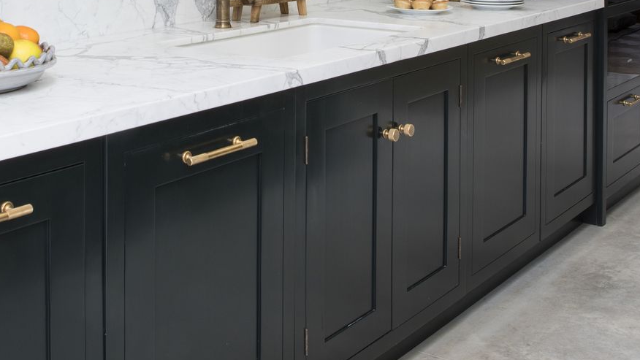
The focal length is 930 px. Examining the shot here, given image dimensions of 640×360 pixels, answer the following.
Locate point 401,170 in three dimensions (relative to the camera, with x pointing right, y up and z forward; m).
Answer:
(0.21, 0.02, 2.39)

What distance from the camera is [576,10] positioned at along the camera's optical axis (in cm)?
331

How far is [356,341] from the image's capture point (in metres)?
2.29

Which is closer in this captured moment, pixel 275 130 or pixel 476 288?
pixel 275 130

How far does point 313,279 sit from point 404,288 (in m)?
0.46

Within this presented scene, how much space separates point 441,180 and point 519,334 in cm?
56

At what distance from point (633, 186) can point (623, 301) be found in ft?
4.47

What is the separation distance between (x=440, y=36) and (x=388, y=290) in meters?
0.67

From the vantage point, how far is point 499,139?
292 cm

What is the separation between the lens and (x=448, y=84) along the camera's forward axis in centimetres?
255

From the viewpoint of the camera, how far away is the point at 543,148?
3243 millimetres

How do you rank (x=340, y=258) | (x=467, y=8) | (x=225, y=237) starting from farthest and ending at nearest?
(x=467, y=8) > (x=340, y=258) > (x=225, y=237)

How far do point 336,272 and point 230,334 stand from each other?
1.30 feet

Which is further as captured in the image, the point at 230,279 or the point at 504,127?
the point at 504,127

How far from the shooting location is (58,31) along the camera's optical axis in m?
2.26

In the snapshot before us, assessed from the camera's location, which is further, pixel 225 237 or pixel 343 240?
pixel 343 240

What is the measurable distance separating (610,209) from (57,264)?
3094 millimetres

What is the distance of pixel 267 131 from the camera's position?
1.86 metres

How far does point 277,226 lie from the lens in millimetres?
1936

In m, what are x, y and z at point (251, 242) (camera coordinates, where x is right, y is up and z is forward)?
(-0.14, -0.12, 1.87)

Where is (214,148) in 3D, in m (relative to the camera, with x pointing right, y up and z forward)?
(-0.20, 0.06, 1.73)

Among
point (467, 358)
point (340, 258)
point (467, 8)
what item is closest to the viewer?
point (340, 258)

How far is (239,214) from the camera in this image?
182 cm
